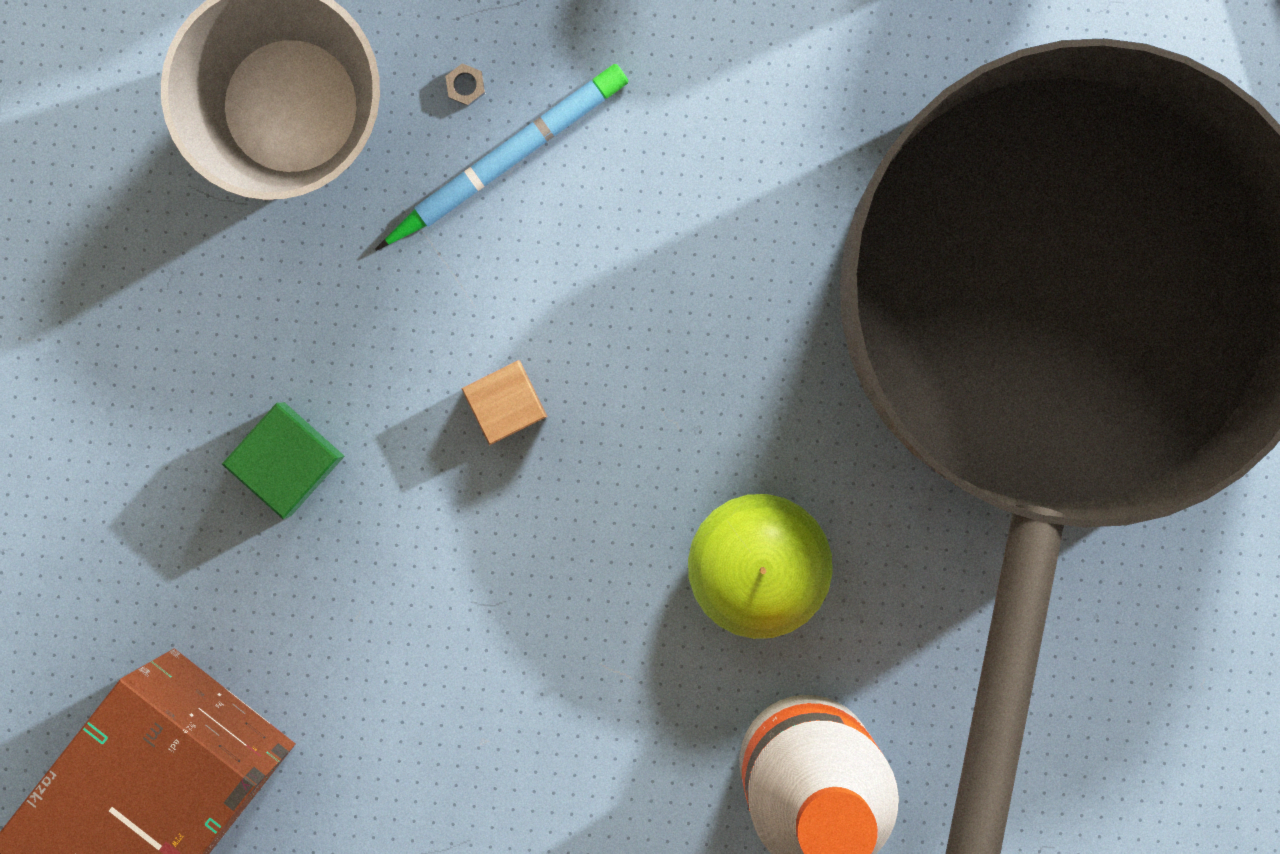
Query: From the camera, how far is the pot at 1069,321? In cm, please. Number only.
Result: 147
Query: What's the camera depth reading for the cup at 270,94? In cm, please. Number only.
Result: 147
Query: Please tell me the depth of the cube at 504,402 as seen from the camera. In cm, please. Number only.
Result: 145
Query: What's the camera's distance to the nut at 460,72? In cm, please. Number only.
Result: 147
